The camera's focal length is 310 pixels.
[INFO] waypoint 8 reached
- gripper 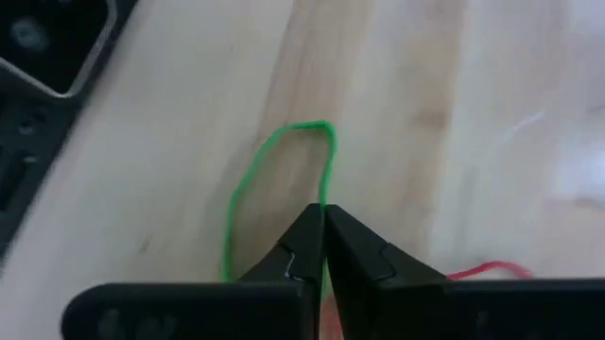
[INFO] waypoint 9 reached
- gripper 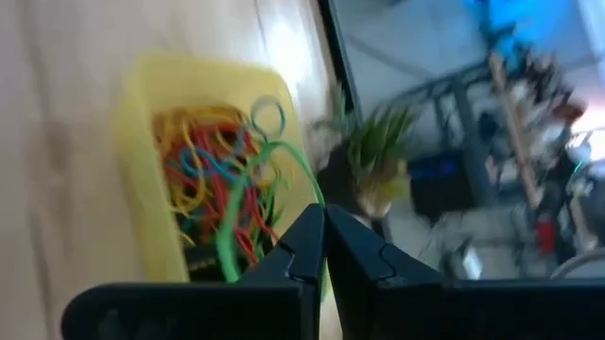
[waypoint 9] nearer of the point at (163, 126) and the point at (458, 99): The point at (163, 126)
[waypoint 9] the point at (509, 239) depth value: 3.611 m
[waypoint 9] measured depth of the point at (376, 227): 0.442 m
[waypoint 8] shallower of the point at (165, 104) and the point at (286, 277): The point at (286, 277)
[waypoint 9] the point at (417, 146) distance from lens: 3.044 m
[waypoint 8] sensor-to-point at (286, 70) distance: 0.127 m
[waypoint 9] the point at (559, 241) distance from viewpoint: 3.087 m
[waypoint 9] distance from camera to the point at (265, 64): 0.348 m
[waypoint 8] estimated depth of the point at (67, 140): 0.114 m
